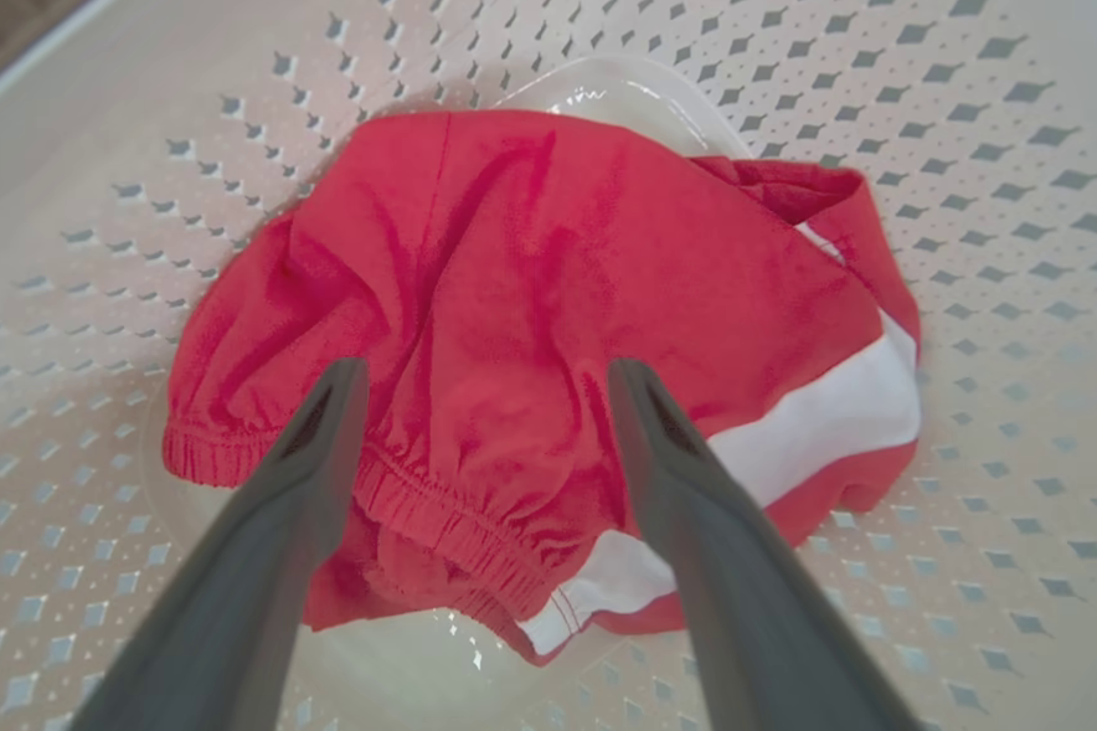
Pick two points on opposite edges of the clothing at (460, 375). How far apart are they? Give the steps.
Real size ≈ 20.2 cm
Edge pixels: (184, 333), (914, 444)
Size in pixels = √((914 − 184)² + (444 − 333)²) = 738 px
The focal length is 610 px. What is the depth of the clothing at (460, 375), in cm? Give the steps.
Distance from the camera = focal length × real size ÷ size in pixels = 610 × 20.2 ÷ 738 = 16.7 cm
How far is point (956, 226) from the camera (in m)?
0.143
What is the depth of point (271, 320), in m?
0.156
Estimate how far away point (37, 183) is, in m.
0.096
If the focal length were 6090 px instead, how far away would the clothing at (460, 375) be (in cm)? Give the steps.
Distance from the camera = focal length × real size ÷ size in pixels = 6090 × 20.2 ÷ 738 = 166.7 cm
